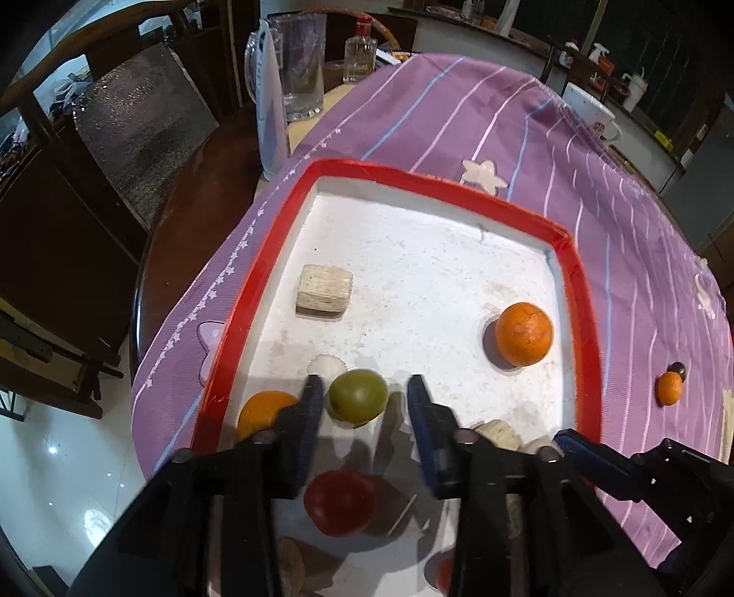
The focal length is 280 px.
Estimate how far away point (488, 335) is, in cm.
15.9
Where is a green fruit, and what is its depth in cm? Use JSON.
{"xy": [358, 396], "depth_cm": 11.9}
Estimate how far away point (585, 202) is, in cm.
23.4
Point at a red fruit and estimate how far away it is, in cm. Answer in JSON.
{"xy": [340, 503], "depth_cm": 9.4}
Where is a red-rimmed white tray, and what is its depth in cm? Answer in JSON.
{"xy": [257, 285], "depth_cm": 13.8}
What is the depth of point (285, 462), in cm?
7.0
